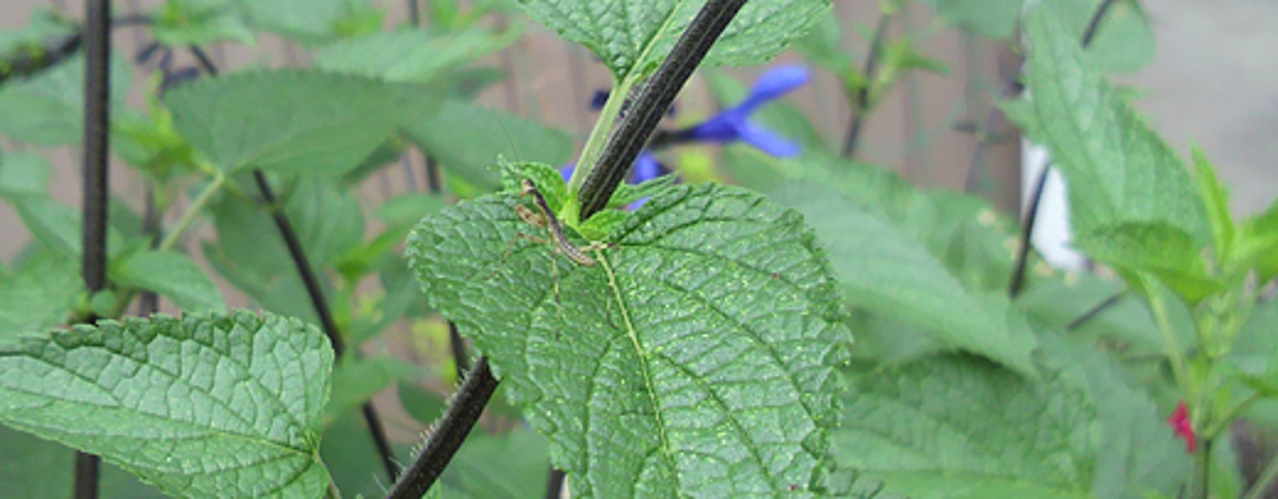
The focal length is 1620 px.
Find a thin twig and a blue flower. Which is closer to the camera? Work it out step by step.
Thin twig: at (315, 293), depth ≈ 48.2 cm
Blue flower: at (740, 114), depth ≈ 53.9 cm
Comparison: 48.2 < 53.9
Answer: thin twig
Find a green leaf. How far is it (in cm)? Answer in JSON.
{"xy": [293, 119], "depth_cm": 45.5}
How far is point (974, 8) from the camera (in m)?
0.647
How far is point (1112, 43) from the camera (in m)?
0.645
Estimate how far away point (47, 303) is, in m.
0.416
